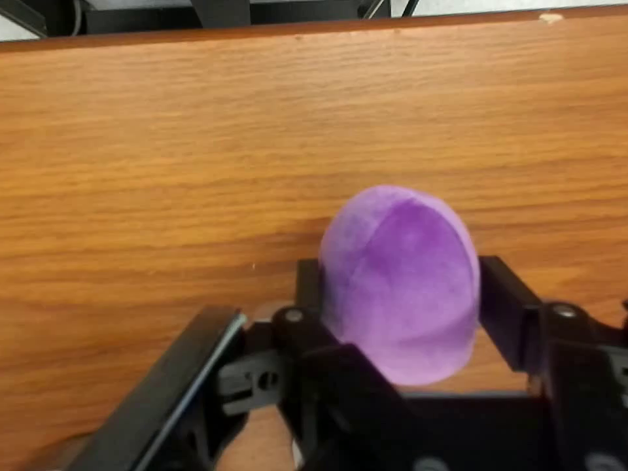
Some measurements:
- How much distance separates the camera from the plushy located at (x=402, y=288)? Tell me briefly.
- Maybe 14.2 cm.
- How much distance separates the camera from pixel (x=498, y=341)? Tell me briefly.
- Maybe 15.4 cm.
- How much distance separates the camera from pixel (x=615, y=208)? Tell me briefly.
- Maybe 23.9 cm.
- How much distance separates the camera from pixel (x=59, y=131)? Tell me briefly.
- Maybe 20.9 cm.
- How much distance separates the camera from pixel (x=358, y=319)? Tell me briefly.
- Maybe 14.4 cm.
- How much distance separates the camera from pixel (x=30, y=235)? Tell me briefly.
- Maybe 21.7 cm.
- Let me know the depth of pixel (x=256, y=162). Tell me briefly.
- 22.0 cm, roughly.
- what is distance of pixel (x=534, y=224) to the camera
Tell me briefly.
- Approximately 23.7 cm.
